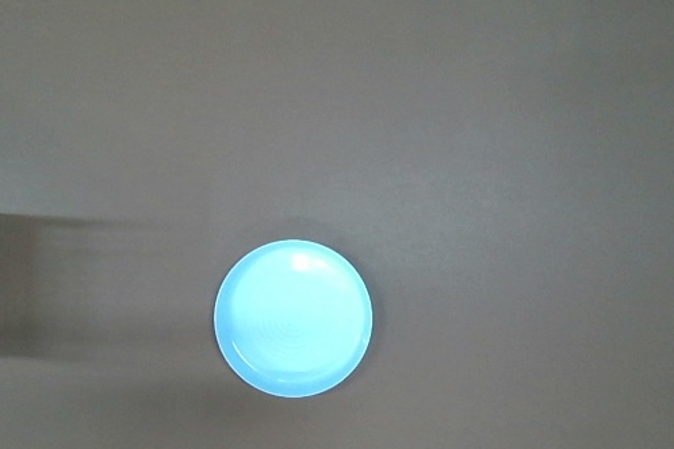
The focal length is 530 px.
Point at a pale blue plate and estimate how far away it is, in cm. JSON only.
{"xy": [293, 319], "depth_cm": 62.7}
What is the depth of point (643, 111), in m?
0.606
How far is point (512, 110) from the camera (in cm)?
60.9
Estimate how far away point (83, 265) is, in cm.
63.0
